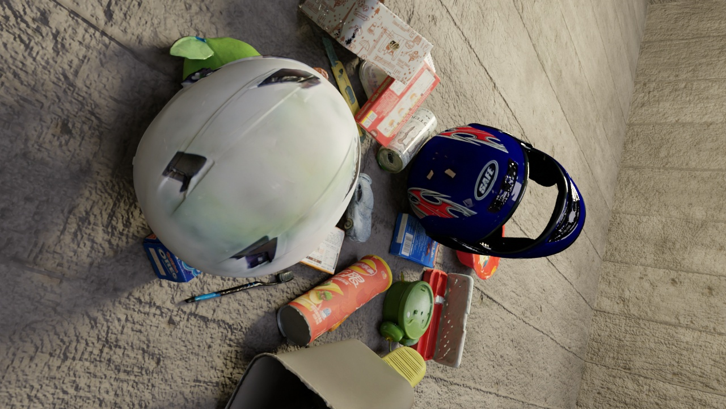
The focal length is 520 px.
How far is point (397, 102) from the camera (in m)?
0.876
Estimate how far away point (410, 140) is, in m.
0.958
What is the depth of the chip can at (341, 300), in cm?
84.9
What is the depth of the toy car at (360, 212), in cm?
89.0
